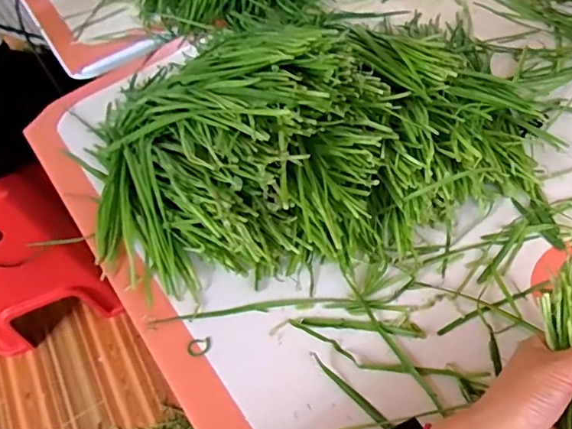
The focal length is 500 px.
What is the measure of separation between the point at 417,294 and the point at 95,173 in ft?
1.353

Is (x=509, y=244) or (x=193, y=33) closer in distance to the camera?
(x=509, y=244)

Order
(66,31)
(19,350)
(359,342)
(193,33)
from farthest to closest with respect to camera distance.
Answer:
(19,350), (66,31), (193,33), (359,342)

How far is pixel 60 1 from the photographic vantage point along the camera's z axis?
0.913 m

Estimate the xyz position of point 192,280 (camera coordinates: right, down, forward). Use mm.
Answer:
(-80, 60, 474)

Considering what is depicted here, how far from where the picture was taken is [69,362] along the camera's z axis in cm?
138.8

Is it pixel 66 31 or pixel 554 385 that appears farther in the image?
pixel 66 31

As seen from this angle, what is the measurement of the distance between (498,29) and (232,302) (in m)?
0.484

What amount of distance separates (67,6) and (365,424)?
0.826 m

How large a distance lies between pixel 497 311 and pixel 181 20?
2.057ft

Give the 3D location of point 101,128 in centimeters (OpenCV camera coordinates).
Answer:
(-21.3, -10.2, 65.6)

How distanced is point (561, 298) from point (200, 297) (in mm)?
300

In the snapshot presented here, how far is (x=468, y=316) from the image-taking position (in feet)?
1.251

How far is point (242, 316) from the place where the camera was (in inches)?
17.26

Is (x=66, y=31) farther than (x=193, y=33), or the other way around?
(x=66, y=31)

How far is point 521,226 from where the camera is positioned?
1.374ft

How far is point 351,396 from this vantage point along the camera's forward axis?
1.211 feet

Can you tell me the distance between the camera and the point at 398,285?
1.366 feet

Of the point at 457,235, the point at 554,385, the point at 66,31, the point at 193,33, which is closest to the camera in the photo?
the point at 554,385

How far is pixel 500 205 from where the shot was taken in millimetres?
439

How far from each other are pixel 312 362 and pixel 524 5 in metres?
0.559

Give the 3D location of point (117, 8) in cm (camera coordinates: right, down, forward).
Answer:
(-25.3, -32.2, 86.1)

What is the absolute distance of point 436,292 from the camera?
1.323 ft
